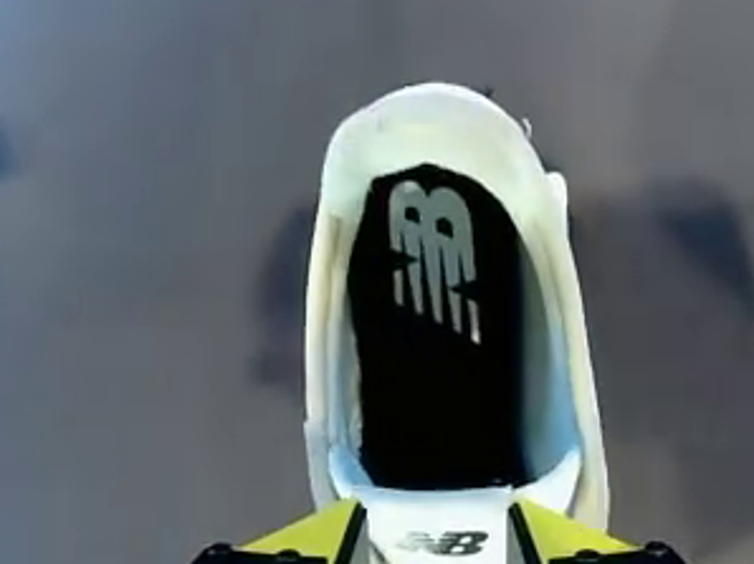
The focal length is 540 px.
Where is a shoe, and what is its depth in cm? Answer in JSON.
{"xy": [449, 355], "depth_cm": 18.5}
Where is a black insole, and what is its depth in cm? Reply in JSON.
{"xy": [436, 279], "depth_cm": 18.3}
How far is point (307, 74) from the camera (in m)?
0.218
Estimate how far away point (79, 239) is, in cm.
22.9
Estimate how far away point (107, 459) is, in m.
0.237
